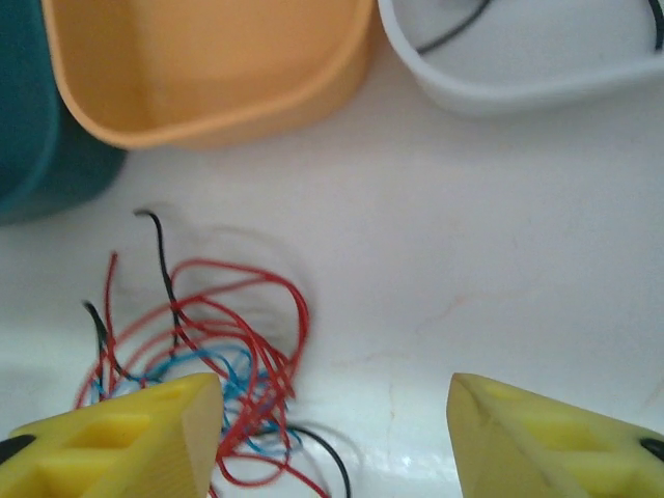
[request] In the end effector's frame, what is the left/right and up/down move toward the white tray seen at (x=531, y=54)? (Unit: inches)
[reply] Move 4.0 in right and 2.7 in up.
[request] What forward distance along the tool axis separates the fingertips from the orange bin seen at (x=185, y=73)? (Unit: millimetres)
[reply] About 209 mm, forward only.
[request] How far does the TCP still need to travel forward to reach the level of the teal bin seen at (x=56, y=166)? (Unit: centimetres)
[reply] It's 13.8 cm.
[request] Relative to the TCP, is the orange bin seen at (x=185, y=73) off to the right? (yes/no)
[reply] No.
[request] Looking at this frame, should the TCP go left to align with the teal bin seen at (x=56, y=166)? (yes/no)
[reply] Yes.
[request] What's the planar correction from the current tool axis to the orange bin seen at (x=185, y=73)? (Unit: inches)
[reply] Go 3.7 in left and 2.2 in up.
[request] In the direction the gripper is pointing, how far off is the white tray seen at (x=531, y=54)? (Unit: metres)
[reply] Roughly 0.166 m.
